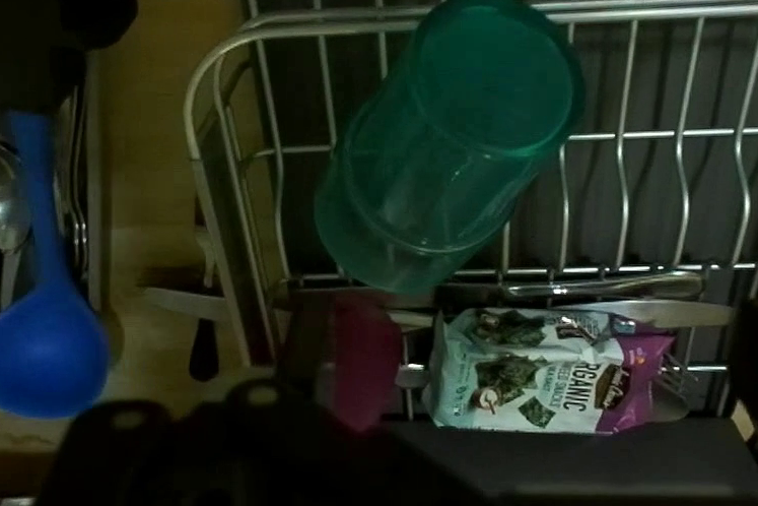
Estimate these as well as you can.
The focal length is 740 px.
Measure longest side of the snack packet.
A: 5.3 in
B: 10.2 in
C: 2.8 in
A
Estimate depth: the snack packet.
A: 10.5 in
B: 17.2 in
C: 28.3 in
D: 6.4 in
B
